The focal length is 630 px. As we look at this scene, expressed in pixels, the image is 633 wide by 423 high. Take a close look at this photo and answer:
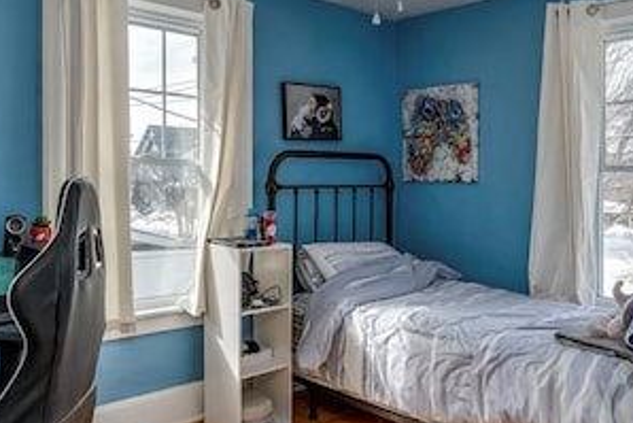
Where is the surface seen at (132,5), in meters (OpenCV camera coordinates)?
(-0.92, -1.05, 3.27)

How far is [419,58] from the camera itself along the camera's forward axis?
14.3ft

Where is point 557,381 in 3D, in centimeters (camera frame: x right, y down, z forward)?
(91, 64, 234)

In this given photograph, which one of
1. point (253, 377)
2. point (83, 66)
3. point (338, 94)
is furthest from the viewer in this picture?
point (338, 94)

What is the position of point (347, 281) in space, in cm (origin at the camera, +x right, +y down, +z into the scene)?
(18, 38, 352)

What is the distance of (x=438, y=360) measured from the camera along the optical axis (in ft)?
9.21

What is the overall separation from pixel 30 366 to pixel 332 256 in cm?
222

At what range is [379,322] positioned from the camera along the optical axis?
3145 millimetres

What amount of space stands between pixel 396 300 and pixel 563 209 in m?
1.07

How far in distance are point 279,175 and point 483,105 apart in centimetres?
138

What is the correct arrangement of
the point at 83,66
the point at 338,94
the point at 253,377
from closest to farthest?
1. the point at 83,66
2. the point at 253,377
3. the point at 338,94

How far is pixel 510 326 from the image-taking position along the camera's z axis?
277 cm

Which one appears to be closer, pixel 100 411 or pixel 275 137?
pixel 100 411

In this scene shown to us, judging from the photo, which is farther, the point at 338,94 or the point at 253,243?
the point at 338,94

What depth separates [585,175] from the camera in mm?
3313

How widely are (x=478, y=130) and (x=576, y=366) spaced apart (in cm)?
202

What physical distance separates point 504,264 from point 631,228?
82cm

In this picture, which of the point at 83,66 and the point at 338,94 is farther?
the point at 338,94

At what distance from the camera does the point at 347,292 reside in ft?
11.3

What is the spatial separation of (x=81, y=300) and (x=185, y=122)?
1.81 metres

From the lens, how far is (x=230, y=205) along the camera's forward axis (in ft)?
11.6

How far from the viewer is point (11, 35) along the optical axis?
2903 mm

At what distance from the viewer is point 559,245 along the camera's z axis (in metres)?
3.44
